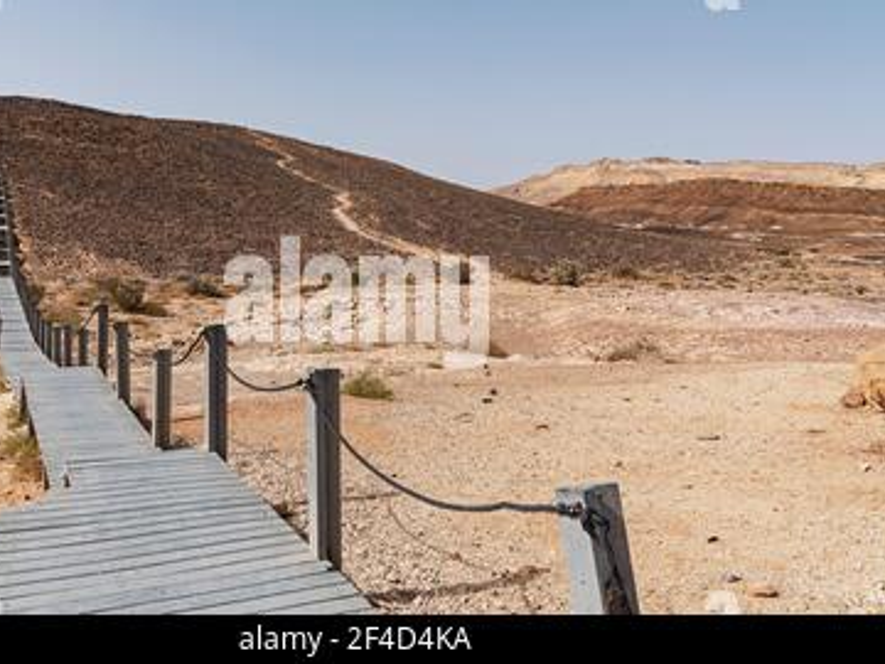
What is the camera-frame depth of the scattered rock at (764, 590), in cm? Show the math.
Opposite edges: (747, 592), (780, 592)
True span across the view ≈ 20.6 cm
Span in pixels = 780 - 747 = 33 px
Focal length ≈ 1020 px
Distance = focal length · true span / span in pixels = 1020 · 20.6 / 33 = 636.7 cm
